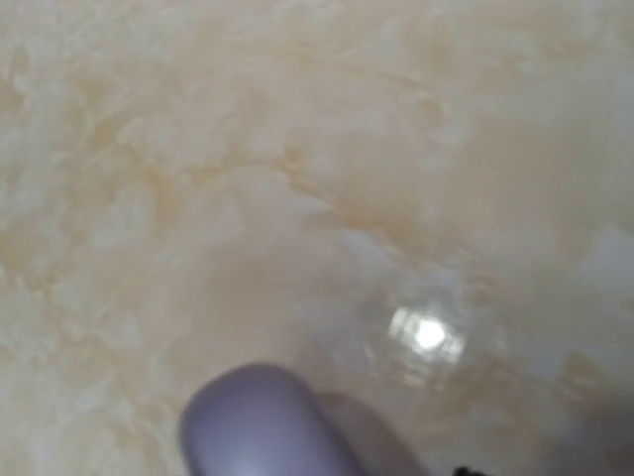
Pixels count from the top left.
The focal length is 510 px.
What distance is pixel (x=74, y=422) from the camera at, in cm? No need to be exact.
14 cm

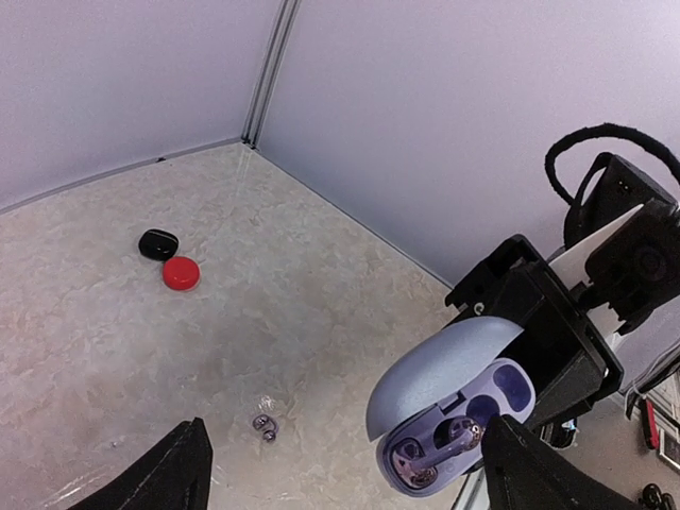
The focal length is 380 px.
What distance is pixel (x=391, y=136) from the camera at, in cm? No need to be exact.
69 cm

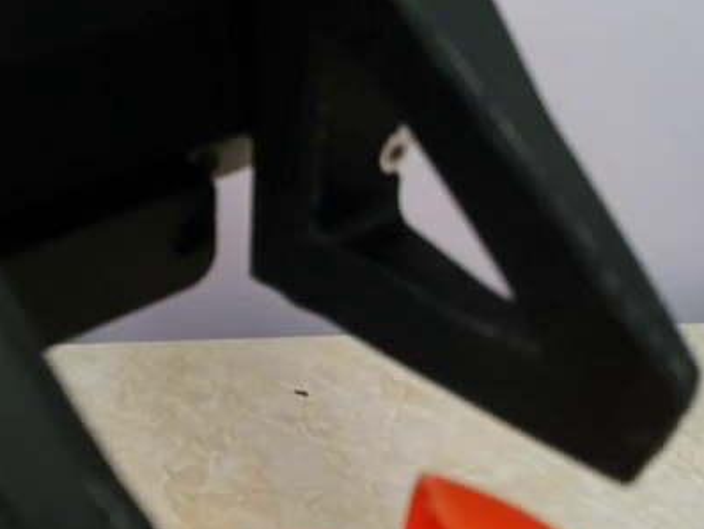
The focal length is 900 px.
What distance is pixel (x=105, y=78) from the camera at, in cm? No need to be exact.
12 cm

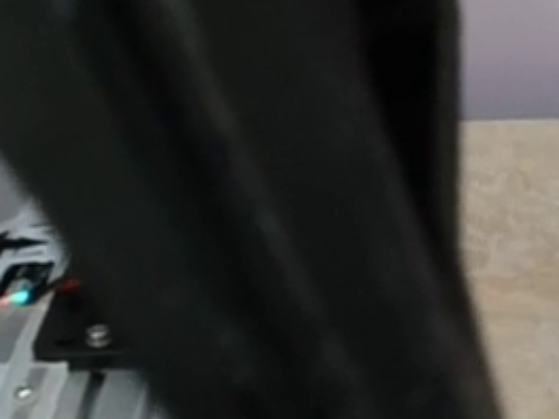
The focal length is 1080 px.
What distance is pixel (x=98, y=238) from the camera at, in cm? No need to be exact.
6 cm

